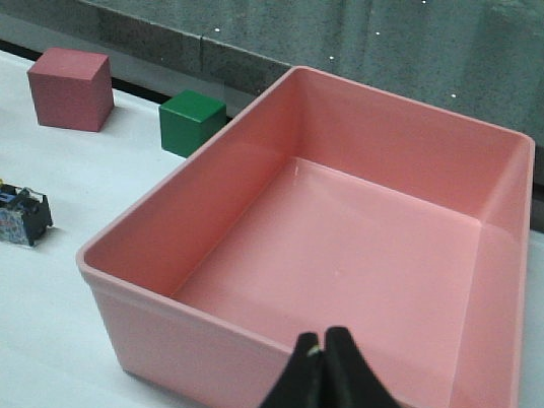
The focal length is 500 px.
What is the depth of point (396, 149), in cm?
50.1
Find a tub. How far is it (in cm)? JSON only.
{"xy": [304, 254], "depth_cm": 43.4}
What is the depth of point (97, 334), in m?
0.347
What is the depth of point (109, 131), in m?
0.533
